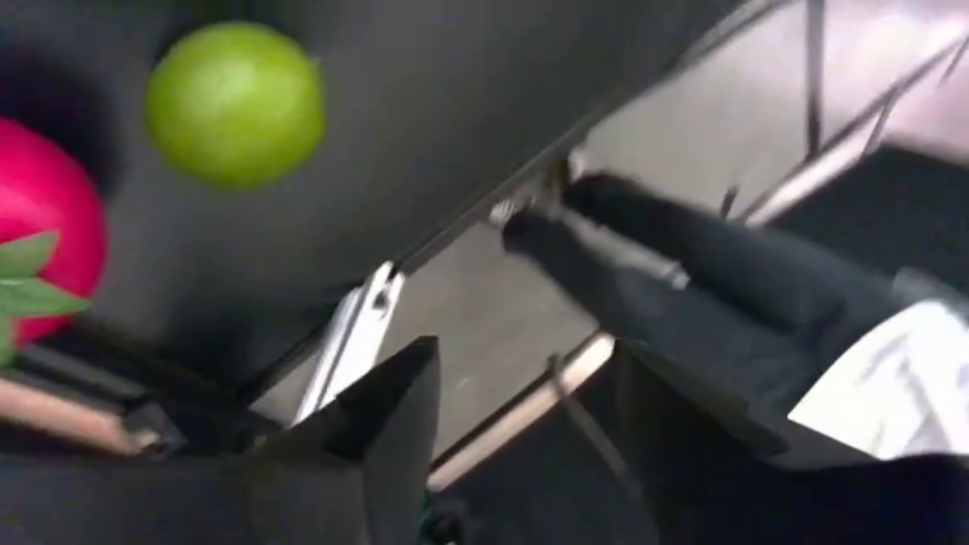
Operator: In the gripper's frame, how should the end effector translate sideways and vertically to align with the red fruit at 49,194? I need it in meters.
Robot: 0.131 m left, 0.031 m up.
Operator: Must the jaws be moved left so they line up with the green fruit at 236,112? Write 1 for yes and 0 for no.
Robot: 1
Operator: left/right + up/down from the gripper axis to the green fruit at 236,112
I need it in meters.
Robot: 0.082 m left, 0.052 m up.
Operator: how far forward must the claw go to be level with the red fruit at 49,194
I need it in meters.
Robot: 0.036 m.
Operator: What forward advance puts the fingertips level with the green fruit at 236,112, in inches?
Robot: 1.9 in.
